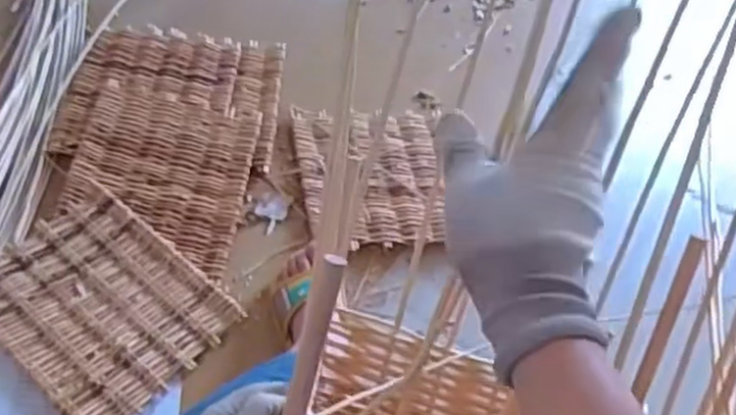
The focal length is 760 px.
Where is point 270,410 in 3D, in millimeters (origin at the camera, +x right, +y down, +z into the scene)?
(-59, 122, 452)

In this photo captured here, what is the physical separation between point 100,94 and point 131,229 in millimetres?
259

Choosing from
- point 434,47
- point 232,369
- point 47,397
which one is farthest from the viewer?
point 434,47

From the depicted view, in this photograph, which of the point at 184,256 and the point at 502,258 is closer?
the point at 502,258

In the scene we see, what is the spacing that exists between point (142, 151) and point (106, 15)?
35.0 cm

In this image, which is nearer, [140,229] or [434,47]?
[140,229]

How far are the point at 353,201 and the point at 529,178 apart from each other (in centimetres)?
71.6

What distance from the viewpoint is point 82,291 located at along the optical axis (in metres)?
0.959

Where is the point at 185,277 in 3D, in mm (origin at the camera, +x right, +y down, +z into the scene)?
(-248, 95, 1005)

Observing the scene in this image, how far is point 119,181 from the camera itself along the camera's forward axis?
1.075 metres

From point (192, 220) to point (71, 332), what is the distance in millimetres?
239

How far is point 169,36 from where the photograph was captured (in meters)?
1.274

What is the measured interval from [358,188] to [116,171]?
0.360m

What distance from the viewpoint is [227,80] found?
1.243 metres

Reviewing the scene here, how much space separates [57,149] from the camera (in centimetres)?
108.7

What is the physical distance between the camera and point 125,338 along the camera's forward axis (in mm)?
938

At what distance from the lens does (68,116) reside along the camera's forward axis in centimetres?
112.5

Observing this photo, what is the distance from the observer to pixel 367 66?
133.8cm

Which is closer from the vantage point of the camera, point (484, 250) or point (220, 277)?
point (484, 250)

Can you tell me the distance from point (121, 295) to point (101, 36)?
50.8 centimetres

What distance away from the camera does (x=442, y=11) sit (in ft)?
4.909

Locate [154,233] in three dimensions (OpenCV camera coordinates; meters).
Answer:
(-0.299, 0.036, 1.027)

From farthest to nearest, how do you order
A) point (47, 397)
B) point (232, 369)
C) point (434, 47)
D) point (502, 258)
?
point (434, 47), point (232, 369), point (47, 397), point (502, 258)
